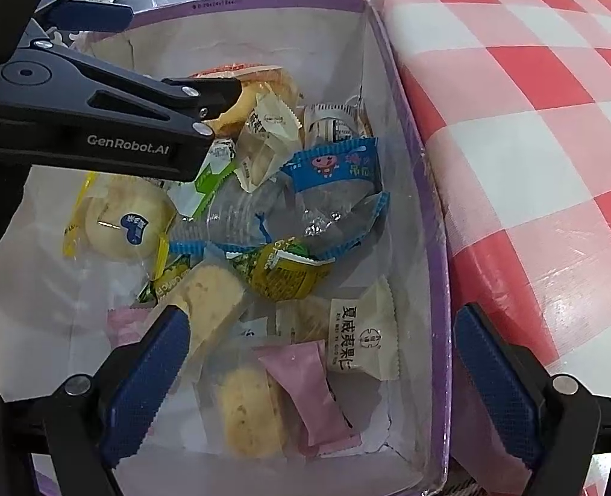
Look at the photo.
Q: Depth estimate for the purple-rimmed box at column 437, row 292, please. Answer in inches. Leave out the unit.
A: 5
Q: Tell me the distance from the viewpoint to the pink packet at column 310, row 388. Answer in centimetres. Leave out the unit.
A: 19
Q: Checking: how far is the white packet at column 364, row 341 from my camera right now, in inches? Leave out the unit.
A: 9
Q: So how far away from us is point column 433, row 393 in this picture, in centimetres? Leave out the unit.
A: 13
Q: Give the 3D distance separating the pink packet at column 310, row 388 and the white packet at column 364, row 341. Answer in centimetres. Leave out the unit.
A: 4
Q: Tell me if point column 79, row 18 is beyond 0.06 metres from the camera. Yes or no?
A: yes
